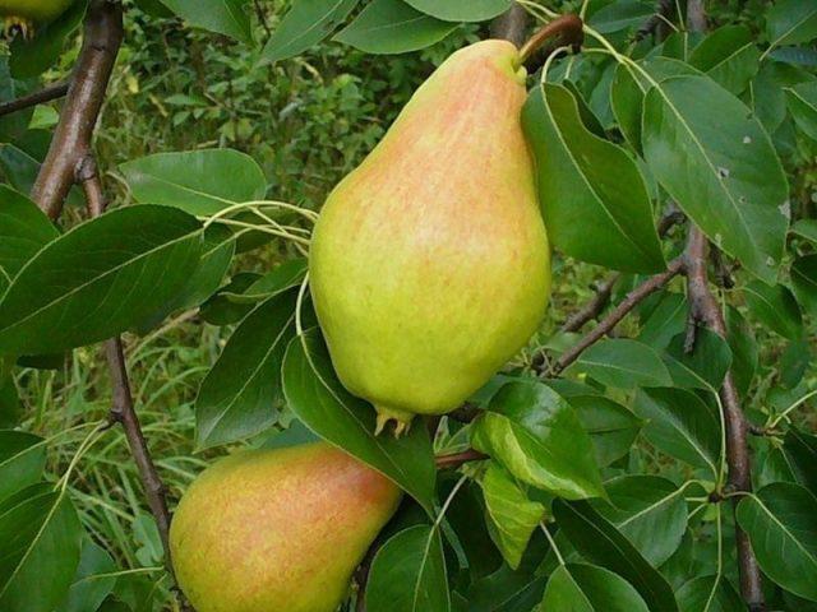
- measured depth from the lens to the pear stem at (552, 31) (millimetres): 510
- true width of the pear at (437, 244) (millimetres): 62
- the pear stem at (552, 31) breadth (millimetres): 8
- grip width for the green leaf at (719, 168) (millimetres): 32
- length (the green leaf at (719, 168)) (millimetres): 65
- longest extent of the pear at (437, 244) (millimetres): 106
